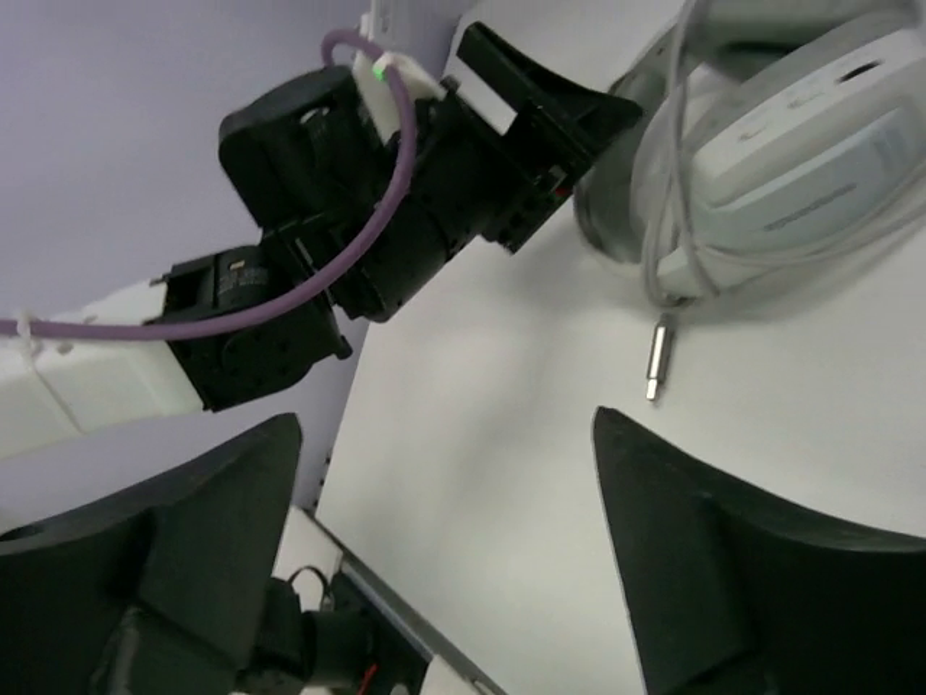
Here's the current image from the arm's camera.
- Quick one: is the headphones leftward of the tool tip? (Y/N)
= N
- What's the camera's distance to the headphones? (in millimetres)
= 240
